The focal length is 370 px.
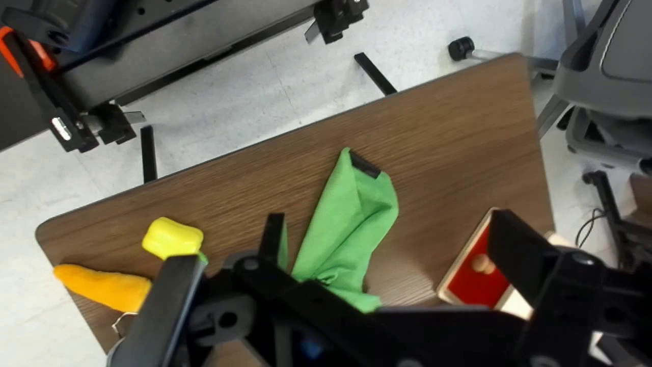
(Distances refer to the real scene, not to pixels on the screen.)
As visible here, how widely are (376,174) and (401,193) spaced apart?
0.051m

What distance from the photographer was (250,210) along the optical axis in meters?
0.440

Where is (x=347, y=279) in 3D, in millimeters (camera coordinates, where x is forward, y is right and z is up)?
(451, 25, -114)

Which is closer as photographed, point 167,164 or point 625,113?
point 625,113

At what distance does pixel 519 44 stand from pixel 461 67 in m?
0.200

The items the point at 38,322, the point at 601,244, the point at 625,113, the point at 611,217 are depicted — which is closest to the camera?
the point at 625,113

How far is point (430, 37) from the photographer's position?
3.608 feet

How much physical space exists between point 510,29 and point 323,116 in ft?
2.074

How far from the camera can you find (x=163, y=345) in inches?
3.10

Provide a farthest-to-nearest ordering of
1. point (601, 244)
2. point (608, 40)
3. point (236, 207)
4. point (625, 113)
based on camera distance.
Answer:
point (601, 244) > point (608, 40) > point (625, 113) > point (236, 207)

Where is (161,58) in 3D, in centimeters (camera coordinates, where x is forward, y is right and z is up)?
(33.9, -14.9, 11.4)

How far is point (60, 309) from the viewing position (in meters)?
1.141

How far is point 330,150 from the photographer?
0.438 meters

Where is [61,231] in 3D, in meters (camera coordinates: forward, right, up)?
(0.418, -0.296, -0.052)

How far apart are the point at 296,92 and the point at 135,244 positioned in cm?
72.7

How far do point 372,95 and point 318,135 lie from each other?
28.55 inches

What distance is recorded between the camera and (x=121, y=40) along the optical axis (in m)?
0.325

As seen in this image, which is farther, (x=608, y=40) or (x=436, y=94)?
(x=608, y=40)

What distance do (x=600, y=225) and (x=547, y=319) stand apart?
160.2 centimetres

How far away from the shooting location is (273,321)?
0.098 meters

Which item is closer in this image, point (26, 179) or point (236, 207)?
point (236, 207)

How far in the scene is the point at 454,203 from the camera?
0.487m

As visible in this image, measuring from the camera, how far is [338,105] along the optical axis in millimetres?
1098
